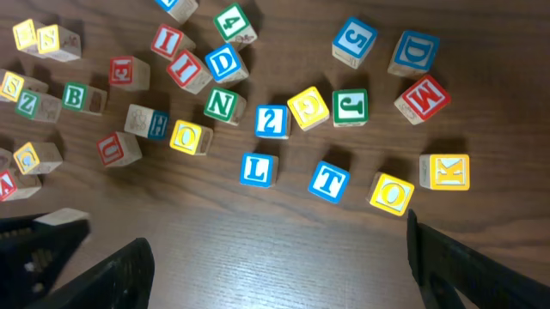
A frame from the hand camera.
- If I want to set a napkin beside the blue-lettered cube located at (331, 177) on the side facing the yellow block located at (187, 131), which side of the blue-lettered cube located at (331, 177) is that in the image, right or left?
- Left
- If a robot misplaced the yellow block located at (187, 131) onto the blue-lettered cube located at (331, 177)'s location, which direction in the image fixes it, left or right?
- Left
